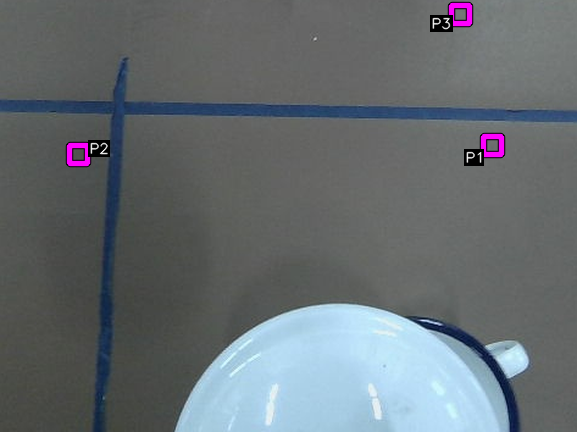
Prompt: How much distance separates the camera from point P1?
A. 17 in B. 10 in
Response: A. 17 in

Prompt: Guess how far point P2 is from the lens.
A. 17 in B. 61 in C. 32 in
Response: A. 17 in

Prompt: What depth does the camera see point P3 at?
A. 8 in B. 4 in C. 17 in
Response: C. 17 in

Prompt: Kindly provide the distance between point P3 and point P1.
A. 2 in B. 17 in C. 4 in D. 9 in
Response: C. 4 in

